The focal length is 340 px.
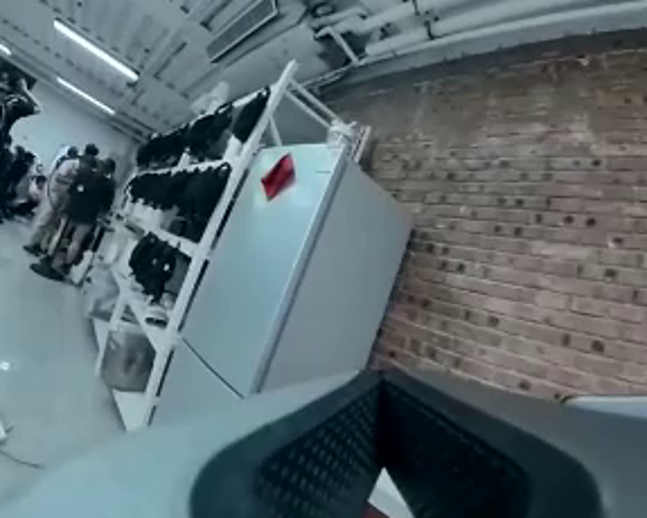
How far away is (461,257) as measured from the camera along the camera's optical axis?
1291 millimetres

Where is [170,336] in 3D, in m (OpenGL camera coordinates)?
(-0.624, -0.325, -1.364)

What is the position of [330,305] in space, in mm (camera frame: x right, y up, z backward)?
(22, -159, -1170)

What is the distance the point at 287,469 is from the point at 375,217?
120.5 centimetres

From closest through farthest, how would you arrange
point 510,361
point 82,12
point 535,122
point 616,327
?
point 616,327, point 510,361, point 535,122, point 82,12

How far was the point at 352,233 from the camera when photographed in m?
1.176

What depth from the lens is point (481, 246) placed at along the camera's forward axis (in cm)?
124.0

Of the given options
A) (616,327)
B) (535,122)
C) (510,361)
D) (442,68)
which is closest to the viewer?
(616,327)

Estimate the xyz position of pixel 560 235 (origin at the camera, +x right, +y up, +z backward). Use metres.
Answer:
(0.826, 0.062, -1.024)

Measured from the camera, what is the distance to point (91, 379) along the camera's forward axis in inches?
74.11

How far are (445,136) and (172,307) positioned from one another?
5.068 feet

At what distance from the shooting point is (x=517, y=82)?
1300 mm

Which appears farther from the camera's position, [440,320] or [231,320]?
[440,320]

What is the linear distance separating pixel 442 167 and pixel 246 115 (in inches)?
37.22

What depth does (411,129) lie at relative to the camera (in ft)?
5.600

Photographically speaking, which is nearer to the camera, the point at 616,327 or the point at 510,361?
the point at 616,327

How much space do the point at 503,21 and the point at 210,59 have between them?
2521 mm

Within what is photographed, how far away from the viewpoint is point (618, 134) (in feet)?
3.030

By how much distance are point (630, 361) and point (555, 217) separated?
0.554 meters

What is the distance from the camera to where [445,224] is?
1.386 m

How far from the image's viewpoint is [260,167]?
135.6 cm

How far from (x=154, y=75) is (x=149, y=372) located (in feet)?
12.366

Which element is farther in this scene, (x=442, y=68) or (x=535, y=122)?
(x=442, y=68)
